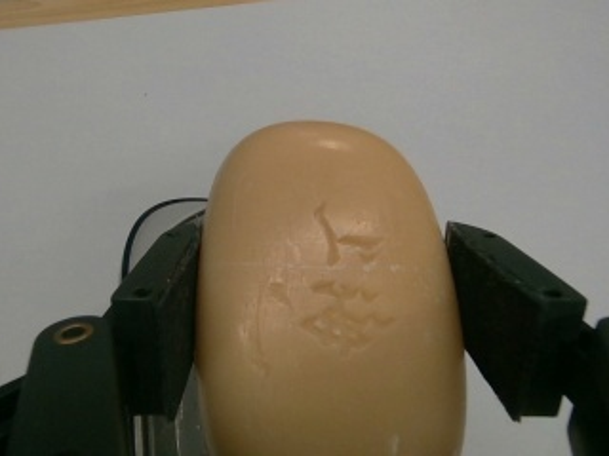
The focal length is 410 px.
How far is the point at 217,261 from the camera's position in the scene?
0.269 feet

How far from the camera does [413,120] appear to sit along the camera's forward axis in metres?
0.270

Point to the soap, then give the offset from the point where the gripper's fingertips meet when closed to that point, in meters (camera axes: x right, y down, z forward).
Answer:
[332, 304], offset (0.002, 0.007, -0.037)

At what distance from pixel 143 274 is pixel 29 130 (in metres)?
0.218

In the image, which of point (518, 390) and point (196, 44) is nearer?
point (518, 390)

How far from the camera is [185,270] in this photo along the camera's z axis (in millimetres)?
79

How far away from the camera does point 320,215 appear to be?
8.4cm

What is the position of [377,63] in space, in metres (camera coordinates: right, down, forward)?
(0.052, -0.118, 0.299)

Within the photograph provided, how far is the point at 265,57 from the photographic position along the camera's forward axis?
29.0cm

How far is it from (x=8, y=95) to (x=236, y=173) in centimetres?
24.0

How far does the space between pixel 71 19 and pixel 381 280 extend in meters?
0.343

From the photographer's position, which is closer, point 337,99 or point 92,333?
point 92,333

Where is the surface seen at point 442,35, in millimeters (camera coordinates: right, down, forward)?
(107, -150, 326)

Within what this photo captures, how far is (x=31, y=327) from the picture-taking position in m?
0.176

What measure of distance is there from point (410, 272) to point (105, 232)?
0.173 metres

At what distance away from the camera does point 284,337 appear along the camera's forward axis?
2.92 inches

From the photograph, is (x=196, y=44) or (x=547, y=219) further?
(x=196, y=44)

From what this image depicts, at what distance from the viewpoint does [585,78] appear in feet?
1.026
